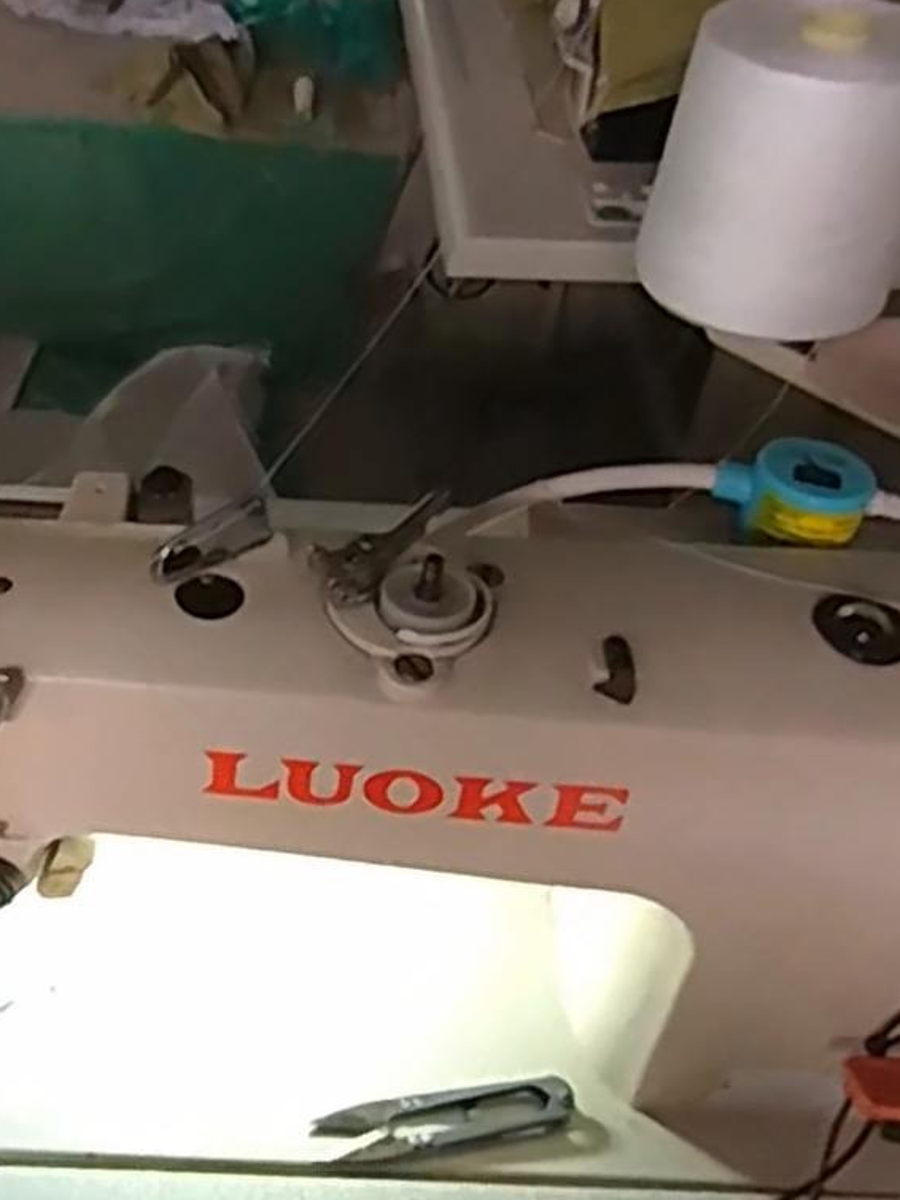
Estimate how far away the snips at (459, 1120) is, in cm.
48.1
